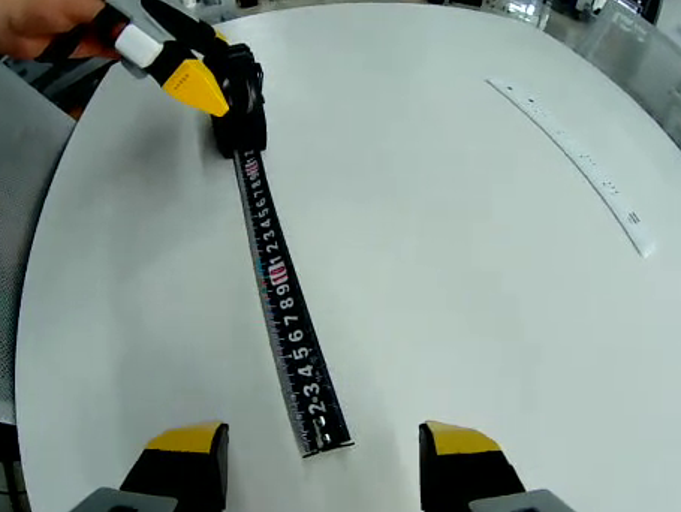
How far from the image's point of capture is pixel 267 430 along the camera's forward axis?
0.480 feet

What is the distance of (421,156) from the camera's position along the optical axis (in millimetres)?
257

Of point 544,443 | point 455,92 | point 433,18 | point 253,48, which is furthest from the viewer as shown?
point 433,18

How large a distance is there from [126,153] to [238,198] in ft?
0.549

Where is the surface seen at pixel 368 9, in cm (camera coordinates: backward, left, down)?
(-52.4, -7.3, -52.4)

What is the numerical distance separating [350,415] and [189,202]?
0.192 meters

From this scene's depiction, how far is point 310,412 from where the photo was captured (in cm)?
13.9

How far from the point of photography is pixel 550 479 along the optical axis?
126 mm

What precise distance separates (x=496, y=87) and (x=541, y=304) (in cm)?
31.0

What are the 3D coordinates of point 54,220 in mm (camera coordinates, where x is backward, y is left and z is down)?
(-223, 286, -43)

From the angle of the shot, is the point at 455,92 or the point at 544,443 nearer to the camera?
the point at 544,443

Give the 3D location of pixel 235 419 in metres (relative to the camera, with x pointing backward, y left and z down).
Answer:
(-0.148, 0.055, 0.088)

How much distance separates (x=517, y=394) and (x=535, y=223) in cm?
13.8

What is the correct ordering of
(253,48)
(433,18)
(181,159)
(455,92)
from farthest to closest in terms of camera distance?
(433,18), (253,48), (455,92), (181,159)

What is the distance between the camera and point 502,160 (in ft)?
0.859

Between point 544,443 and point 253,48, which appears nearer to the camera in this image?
point 544,443

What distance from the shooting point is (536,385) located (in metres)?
0.159

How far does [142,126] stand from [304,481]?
0.377 m

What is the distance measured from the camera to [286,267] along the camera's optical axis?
7.21 inches

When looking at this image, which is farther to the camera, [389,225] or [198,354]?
[389,225]

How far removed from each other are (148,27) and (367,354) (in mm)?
253

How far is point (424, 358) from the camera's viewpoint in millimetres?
169

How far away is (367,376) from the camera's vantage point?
0.164 m
